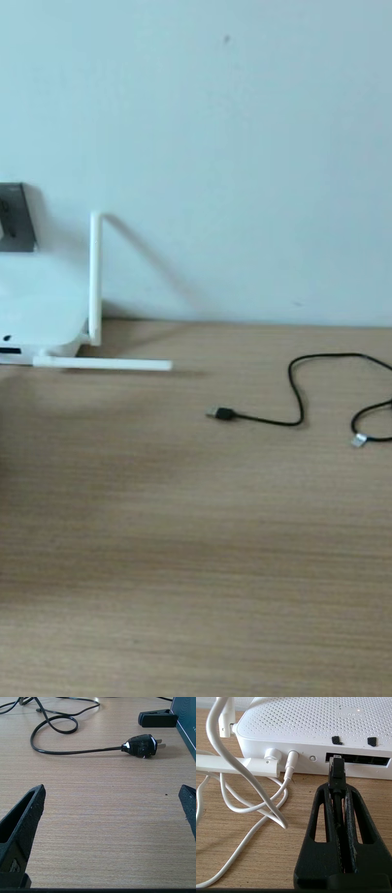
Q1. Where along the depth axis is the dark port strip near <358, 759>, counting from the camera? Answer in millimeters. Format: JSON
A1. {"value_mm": 159}

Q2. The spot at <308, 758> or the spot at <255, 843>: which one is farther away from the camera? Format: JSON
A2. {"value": "spot at <308, 758>"}

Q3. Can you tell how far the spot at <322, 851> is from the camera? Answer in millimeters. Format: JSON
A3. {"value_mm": 75}

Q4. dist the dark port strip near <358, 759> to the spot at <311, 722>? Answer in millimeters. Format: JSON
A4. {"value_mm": 56}

